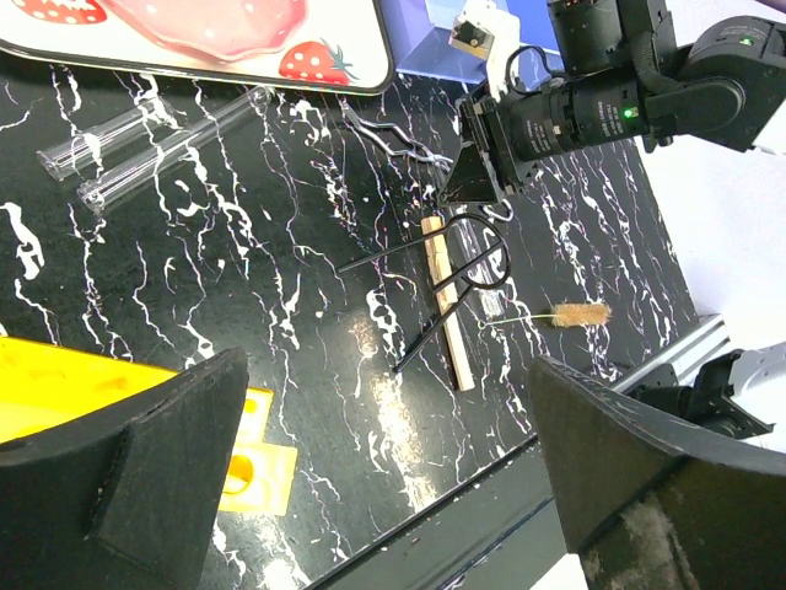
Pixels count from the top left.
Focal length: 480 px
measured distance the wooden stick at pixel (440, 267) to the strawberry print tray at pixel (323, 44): 24.7 centimeters
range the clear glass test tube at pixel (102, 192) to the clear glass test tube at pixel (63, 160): 3.1 centimeters
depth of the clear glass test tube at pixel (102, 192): 34.0 centimeters
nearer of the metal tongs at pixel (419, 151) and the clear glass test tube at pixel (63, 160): the clear glass test tube
